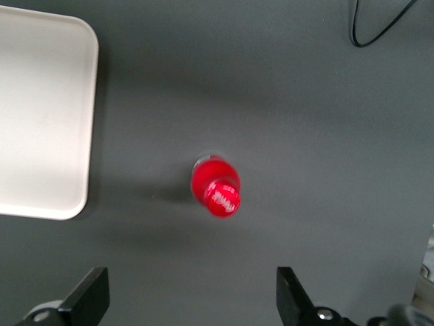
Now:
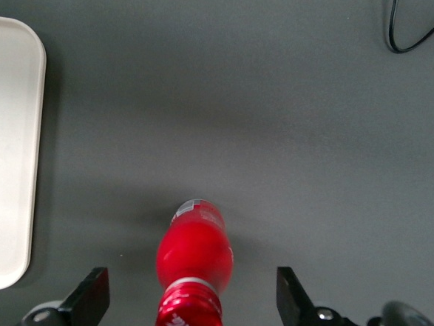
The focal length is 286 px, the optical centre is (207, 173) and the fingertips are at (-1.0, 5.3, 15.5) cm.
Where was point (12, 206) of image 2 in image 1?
[72, 159]
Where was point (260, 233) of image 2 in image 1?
[256, 179]
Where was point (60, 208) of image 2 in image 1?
[109, 160]
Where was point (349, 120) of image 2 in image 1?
[322, 97]
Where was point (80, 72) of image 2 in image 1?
[123, 58]
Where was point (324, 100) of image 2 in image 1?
[304, 81]
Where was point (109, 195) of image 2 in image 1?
[145, 151]
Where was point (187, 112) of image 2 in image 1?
[203, 90]
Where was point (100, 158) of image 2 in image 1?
[138, 123]
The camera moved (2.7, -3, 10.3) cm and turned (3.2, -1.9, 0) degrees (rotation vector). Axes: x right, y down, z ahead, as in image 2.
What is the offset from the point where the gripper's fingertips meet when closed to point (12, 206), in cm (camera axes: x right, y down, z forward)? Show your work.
Match in image 1: (72, 159)
Lens distortion: small
Corrected for the turn = (72, 159) rotated by (-3.2, 1.9, 0) degrees = (84, 175)
Parallax in x = 84 − 12 = 72 px
Pixels from centre = 84 − 207 = -123 px
Depth = (focal length × move right − pixels from centre × move ahead) ÷ parallax = (286 × 2.7 − (-123) × 10.3) ÷ 72 = (772.2 − (-1266.9)) ÷ 72 = 2039.1 ÷ 72 = 28.3 cm
Right of the camera ≈ -19.6 cm
Down from the camera ≈ 3.3 cm
From the fingertips = (right, down, depth) − fingertips = (-19.6, 3.3, 28.3) − (-1.0, 5.3, 15.5) = (-18.6, -2.0, 12.8) cm
Would the fingertips close on that exact spot? no
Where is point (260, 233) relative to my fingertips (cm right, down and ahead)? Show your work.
Match in image 1: (256, 179)
Lens distortion: small
Corrected for the turn = (256, 179) rotated by (-3.2, 1.9, 0) degrees = (266, 195)
Parallax in y = 195 − 233 = -38 px
Pixels from centre = 195 − 173 = 22 px
Depth = (focal length × move down − pixels from centre × move ahead) ÷ parallax = (286 × (-3) − 22 × 10.3) ÷ (-38) = (-858 − 226.6) ÷ (-38) = -1084.6 ÷ (-38) = 28.5 cm
Right of the camera = (x − centre x) × depth ÷ focal length = (260 − 207) × 28.5 ÷ 286 = 5.3 cm
Down from the camera = (y − centre y) × depth ÷ focal length = (233 − 173) × 28.5 ÷ 286 = 6.0 cm
From the fingertips = (right, down, depth) − fingertips = (5.3, 6.0, 28.5) − (-1.0, 5.3, 15.5) = (6.3, 0.7, 13.0) cm
Would the fingertips close on that exact spot? no
